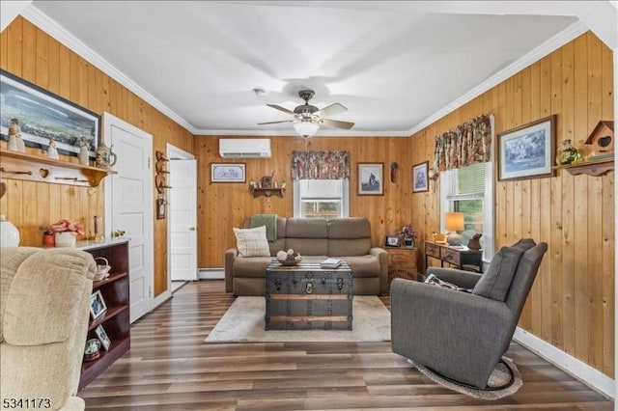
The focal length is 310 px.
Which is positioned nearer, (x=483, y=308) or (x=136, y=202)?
(x=483, y=308)

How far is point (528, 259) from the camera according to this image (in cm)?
198

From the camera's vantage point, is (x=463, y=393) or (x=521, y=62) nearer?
(x=463, y=393)

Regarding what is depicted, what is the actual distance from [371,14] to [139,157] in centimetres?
288

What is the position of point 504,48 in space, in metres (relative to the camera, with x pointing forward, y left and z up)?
(2.62, -1.65, 1.32)

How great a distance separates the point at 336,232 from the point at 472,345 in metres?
3.17

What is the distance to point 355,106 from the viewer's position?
4.15 metres

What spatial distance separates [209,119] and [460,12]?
12.9 ft

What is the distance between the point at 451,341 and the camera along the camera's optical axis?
2.16 m

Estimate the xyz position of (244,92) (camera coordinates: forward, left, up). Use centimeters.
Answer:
(361, 74, 132)

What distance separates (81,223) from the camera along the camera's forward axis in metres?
2.66

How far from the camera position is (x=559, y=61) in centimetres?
246

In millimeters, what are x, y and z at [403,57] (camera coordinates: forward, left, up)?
(2779, -840, 1323)

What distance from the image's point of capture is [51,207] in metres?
2.31

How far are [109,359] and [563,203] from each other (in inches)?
149

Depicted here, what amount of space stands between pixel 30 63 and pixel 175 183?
3325 mm

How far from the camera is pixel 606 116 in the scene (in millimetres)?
2082

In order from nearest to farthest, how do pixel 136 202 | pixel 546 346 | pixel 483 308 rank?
pixel 483 308 → pixel 546 346 → pixel 136 202

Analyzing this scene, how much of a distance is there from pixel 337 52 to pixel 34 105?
7.51ft

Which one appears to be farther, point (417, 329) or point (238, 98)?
point (238, 98)

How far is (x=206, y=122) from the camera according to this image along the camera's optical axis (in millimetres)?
4938

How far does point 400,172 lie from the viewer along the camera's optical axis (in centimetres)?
560

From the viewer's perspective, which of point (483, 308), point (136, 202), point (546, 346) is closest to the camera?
point (483, 308)
